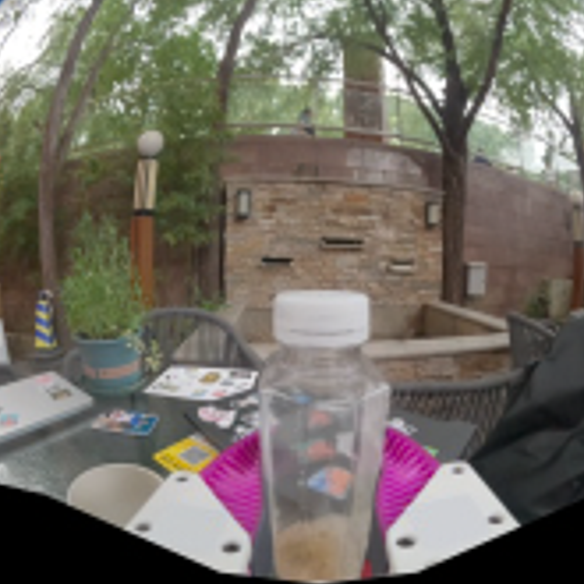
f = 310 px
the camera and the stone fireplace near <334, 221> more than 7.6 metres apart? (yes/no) No.
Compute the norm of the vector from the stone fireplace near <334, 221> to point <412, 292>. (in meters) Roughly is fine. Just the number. 1.2
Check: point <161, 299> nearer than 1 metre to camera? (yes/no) No.
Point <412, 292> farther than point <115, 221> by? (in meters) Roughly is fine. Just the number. 0.6
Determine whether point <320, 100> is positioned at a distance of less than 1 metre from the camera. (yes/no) No.
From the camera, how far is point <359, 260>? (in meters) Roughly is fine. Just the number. 3.4
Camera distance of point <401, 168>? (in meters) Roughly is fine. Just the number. 3.3
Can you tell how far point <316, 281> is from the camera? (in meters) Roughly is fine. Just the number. 3.4
